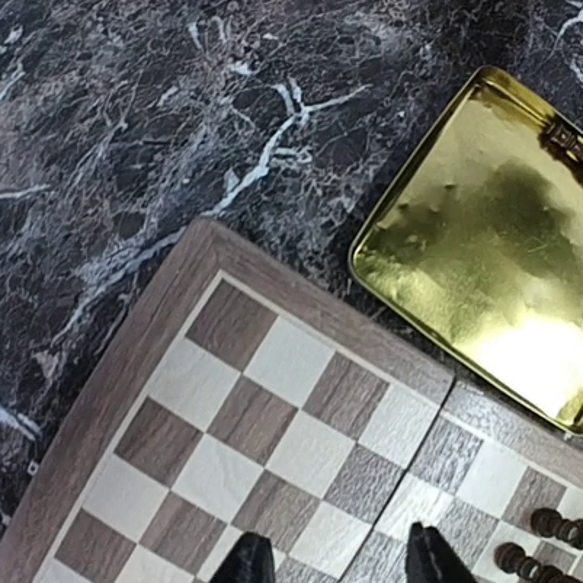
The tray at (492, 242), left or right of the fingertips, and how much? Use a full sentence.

Measured sideways from the fingers, the position of the tray at (492, 242) is 8.9 cm right.

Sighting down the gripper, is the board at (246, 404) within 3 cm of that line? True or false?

False

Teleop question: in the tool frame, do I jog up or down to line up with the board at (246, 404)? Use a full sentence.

For pointing at the board at (246, 404), the required vertical shift in the tool frame is down.

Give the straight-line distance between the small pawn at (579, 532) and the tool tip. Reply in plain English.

Distance from the fingertips to the small pawn at (579, 532): 19.2 cm.

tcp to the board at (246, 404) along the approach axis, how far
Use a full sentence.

Along where the gripper points, the separation between its tips and the board at (246, 404) is 10.9 cm.

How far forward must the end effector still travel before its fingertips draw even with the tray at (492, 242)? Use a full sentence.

In the gripper's forward direction, the gap from the tips to the tray at (492, 242) measures 19.9 cm.

